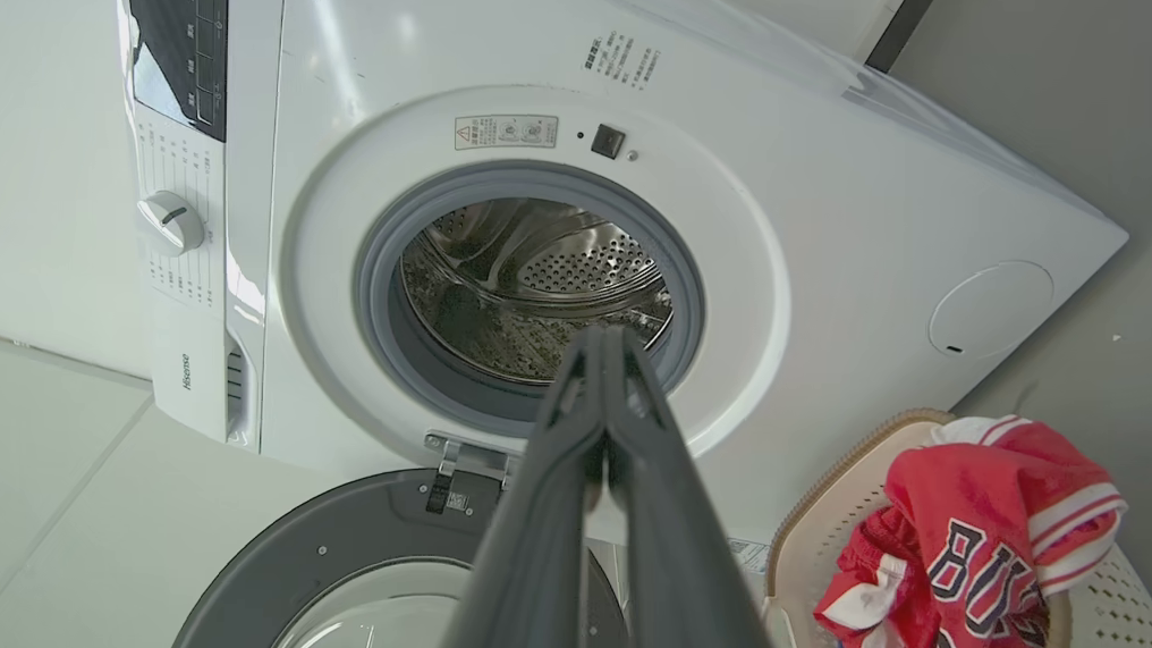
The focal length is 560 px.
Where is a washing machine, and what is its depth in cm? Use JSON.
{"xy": [486, 144], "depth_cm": 44.2}
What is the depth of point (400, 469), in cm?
64.0
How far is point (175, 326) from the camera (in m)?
0.560
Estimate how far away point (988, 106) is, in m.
0.713
